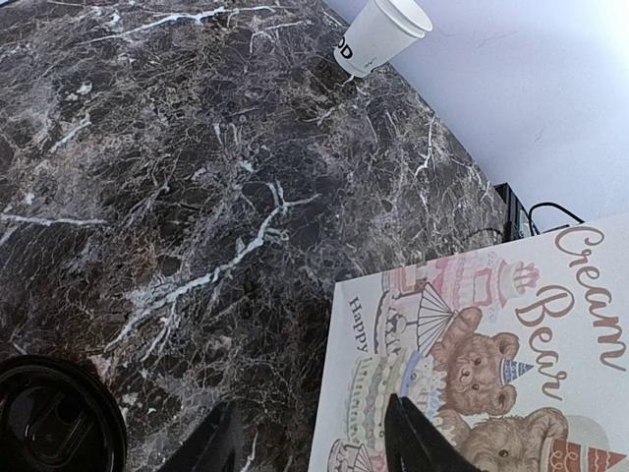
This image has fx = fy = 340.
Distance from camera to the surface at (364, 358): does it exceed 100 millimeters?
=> Yes
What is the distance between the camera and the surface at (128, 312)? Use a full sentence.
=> The scene depth at the surface at (128, 312) is 200 millimeters.
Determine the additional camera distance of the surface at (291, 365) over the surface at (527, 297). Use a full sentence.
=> The range offset of the surface at (291, 365) beyond the surface at (527, 297) is 98 millimeters.
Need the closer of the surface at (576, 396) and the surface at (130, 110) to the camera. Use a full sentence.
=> The surface at (576, 396) and the surface at (130, 110) differ in depth, and the closer of them is the surface at (576, 396).
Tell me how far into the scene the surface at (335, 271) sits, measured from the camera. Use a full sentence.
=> The distance from the camera to the surface at (335, 271) is 304 millimeters.
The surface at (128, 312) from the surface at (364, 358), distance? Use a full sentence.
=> The Euclidean distance from the surface at (128, 312) to the surface at (364, 358) measures 164 millimeters.
